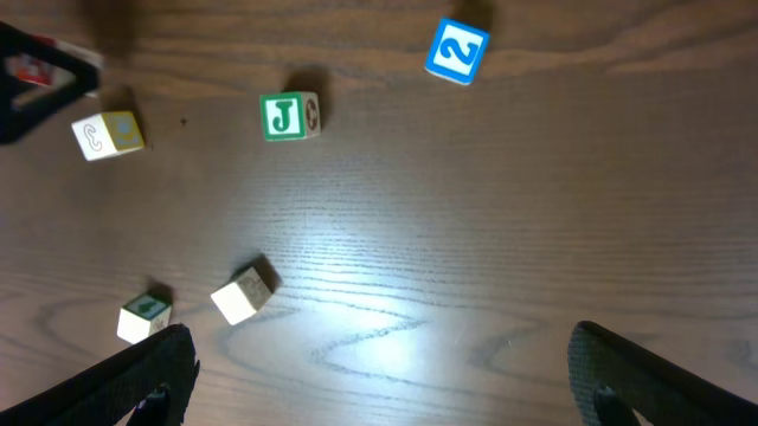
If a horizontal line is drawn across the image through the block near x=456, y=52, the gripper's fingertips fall below it.
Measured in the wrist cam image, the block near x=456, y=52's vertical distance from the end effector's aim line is 6.3 centimetres up.
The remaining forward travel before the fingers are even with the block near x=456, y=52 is 16.7 centimetres.
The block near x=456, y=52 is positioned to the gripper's right.
